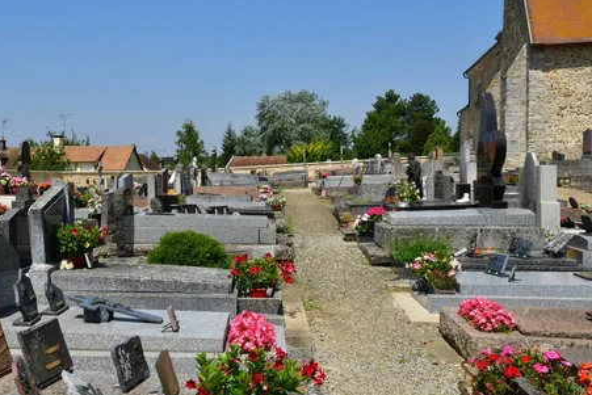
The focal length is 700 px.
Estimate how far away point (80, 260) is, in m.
9.727
